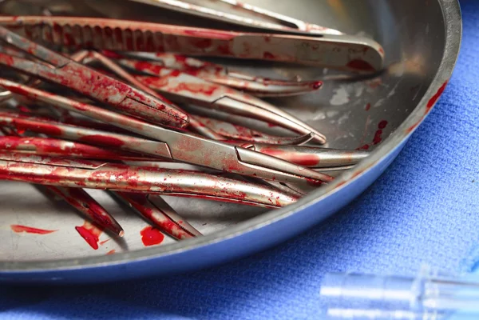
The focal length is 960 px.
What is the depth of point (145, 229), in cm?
26.0
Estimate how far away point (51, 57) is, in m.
0.269
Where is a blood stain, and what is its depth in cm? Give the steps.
Pixel: (29, 230)
Opposite edges: (10, 227), (57, 230)
Apparent size = sqrt((57 - 10)^2 + (230 - 227)^2) = 47 px
Real size: about 1.3 cm
Depth = focal length * real size / apparent size = 960 * 1.3 / 47 = 26.6 cm
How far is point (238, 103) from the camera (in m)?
0.268
